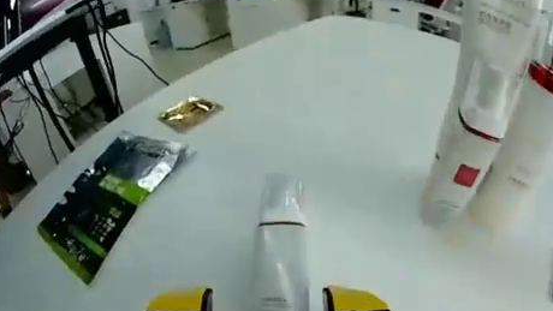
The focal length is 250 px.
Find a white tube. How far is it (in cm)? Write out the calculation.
Position in the image: (279, 277)
Edges: (252, 275), (309, 279)
Apparent size = √((309 − 252)² + (279 − 275)²) = 57 px
Physical size ≈ 2.8 cm
Distance from the camera = focal length × physical size / apparent size = 250 × 2.8 / 57 = 12.3 cm
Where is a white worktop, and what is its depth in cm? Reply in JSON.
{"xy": [361, 124], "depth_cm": 24.3}
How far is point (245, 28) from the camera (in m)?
2.448
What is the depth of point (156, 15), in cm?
306.6
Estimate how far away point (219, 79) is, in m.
0.354
